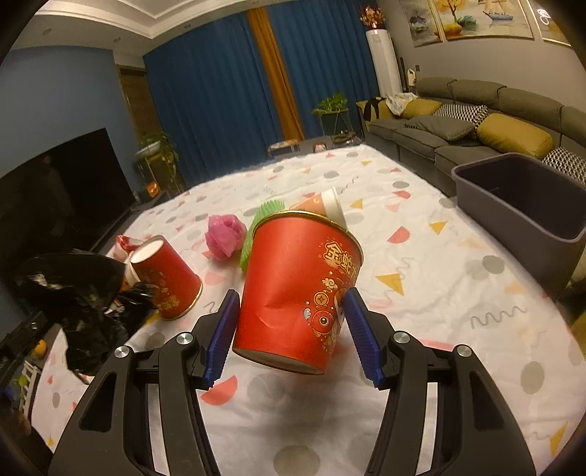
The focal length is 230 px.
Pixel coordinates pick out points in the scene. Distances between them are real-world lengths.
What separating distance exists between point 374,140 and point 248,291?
2.62 m

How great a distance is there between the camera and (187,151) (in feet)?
9.50

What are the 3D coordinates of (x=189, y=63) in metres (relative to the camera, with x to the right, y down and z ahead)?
(-1.420, -2.457, 2.192)

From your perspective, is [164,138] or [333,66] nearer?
[164,138]

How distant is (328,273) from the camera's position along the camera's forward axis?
11.8cm

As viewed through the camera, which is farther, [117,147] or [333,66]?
[333,66]

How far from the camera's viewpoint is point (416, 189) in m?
0.34

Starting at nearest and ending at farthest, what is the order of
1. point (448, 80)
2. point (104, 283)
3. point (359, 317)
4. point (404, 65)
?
point (359, 317) → point (104, 283) → point (448, 80) → point (404, 65)

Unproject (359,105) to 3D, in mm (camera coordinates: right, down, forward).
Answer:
(813, -1630, 2314)

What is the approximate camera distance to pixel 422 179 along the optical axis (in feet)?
1.17

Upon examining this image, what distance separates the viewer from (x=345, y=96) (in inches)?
105.92

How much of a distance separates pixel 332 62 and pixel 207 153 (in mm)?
2242

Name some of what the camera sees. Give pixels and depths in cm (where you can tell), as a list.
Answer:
- patterned tablecloth [421, 293]: 18.5 cm
- grey bin [519, 204]

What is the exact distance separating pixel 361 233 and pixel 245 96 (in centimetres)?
310.7

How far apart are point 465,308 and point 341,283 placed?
0.14m

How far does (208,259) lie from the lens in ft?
1.05

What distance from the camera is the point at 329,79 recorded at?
8.347 ft

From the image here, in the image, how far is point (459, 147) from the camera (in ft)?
3.65
